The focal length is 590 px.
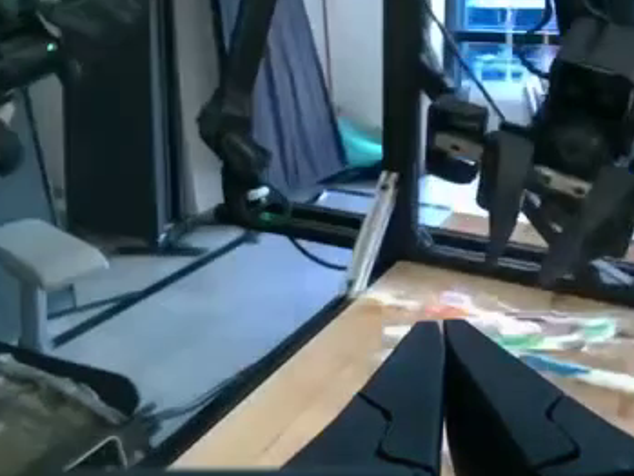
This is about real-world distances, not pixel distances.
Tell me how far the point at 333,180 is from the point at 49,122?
1589 millimetres

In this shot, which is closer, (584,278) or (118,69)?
(584,278)

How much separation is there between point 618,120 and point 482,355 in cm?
28.7

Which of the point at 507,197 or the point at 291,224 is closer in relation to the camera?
the point at 507,197

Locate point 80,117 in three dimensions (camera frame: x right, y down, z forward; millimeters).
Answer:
(-1184, -615, 3153)

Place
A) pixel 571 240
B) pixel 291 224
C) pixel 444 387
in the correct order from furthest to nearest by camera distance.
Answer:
pixel 291 224 > pixel 571 240 > pixel 444 387

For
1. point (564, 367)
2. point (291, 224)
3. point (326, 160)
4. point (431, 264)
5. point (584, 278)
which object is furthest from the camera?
point (326, 160)

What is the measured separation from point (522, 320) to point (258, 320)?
1821 millimetres

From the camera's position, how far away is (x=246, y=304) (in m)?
2.44

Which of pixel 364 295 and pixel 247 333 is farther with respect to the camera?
pixel 247 333

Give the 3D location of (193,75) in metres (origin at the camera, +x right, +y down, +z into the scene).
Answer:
(-0.593, -0.799, 2.979)

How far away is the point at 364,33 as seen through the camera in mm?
3630

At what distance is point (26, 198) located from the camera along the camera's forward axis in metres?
2.33

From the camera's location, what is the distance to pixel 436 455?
59 mm

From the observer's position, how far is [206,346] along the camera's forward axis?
2158mm

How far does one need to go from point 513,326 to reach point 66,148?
3.15 meters

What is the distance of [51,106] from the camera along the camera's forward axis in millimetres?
3181

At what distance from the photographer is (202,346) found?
2160 mm

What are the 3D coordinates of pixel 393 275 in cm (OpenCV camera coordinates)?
(9.0, 4.3, 67.1)

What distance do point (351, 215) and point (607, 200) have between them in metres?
0.49

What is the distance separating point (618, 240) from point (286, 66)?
312.2 cm

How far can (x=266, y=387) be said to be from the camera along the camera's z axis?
497 mm

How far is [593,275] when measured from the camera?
23.00 inches
